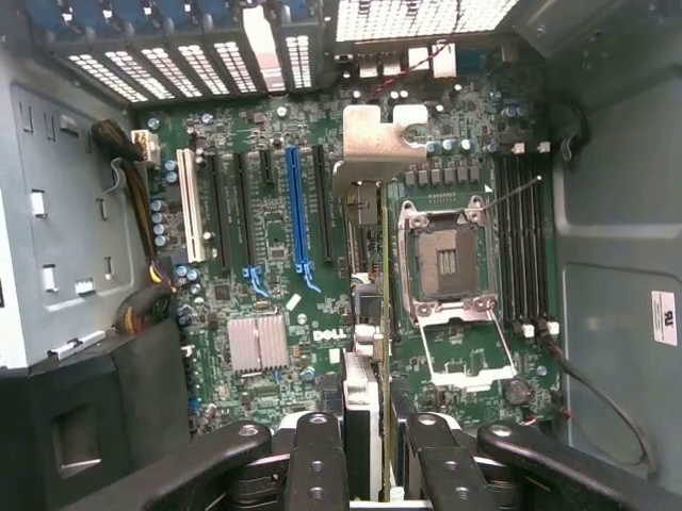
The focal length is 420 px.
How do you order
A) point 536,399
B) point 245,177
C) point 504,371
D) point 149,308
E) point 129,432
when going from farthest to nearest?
point 536,399, point 245,177, point 504,371, point 149,308, point 129,432

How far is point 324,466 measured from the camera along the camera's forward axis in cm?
8.6

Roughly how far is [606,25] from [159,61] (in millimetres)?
261

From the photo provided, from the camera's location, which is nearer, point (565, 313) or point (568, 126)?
point (568, 126)

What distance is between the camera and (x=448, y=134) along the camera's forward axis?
13.18 inches

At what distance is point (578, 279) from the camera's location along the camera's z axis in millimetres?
321

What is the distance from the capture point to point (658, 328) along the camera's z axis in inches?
9.70

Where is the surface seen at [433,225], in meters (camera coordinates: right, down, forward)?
(0.075, -0.029, 0.337)

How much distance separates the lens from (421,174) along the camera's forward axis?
33.2 cm

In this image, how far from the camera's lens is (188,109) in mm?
326

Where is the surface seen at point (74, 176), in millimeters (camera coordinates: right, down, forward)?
(-157, -50, 245)

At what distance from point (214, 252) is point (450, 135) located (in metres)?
0.210

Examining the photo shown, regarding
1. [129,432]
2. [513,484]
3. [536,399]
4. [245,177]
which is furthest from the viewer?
[536,399]

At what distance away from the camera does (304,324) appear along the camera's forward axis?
13.39 inches

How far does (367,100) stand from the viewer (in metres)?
0.327

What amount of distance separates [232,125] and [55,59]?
0.403 ft

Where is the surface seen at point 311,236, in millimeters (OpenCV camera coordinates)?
(-22, -19, 335)

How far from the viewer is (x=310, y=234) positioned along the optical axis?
1.098 feet

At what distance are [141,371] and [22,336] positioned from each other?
0.072 meters

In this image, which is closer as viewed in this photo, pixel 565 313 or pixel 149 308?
pixel 149 308

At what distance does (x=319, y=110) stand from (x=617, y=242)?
0.233 m

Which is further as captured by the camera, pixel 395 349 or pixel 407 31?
pixel 395 349

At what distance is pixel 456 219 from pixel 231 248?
18.1 cm
